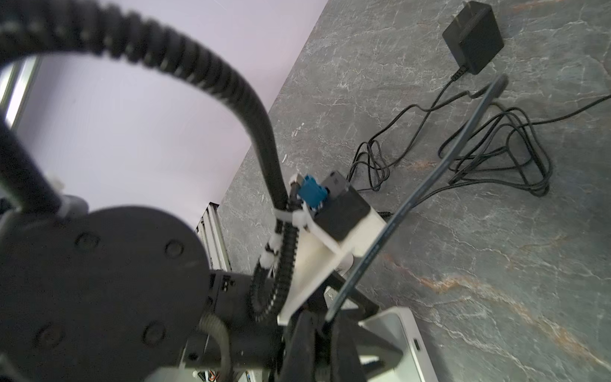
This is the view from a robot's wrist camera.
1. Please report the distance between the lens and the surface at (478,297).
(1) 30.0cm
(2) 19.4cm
2
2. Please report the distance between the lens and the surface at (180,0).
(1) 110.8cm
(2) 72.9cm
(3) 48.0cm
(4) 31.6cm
3
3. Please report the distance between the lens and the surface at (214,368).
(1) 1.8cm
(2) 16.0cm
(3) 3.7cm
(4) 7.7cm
2
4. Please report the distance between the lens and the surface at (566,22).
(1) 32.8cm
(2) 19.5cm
2
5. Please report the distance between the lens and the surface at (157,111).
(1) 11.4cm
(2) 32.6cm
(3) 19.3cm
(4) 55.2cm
4
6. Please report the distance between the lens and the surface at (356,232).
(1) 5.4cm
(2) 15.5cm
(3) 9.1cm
2
